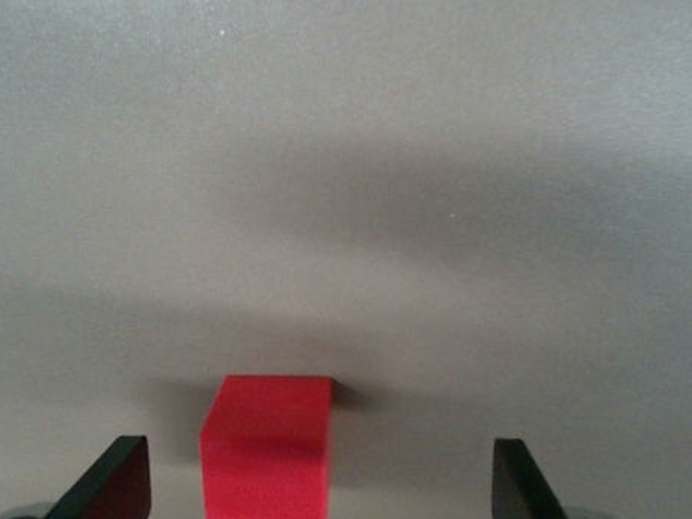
Q1. What's the z-distance of the surface at <258, 165> from the camera? Answer in a sentence.
A1. The camera is separated from the surface at <258, 165> by 17.1 cm.

Q2. Kindly provide the distance between the surface at <258, 165> and the surface at <630, 332>. Answer in a sentence.
A2. Going straight from the surface at <258, 165> to the surface at <630, 332> covers 12.6 cm.

Q3. Given 8 cm, is the surface at <474, 180> nearer the camera than that?
A3. No

Q4. From where this photo was taken, how far away is the surface at <276, 24>? Answer in a sentence.
A4. Seen from the camera, the surface at <276, 24> lies at a depth of 15.9 cm.

Q5. I'd like the distance from the camera to the surface at <332, 227>. Answer in a sentence.
A5. In camera coordinates, the surface at <332, 227> has a depth of 17.5 cm.

Q6. Compute the norm of the vector from the surface at <474, 180> to the surface at <502, 94>. Answer in a sentence.
A6. Measured point to point, the surface at <474, 180> and the surface at <502, 94> are 2.5 cm apart.

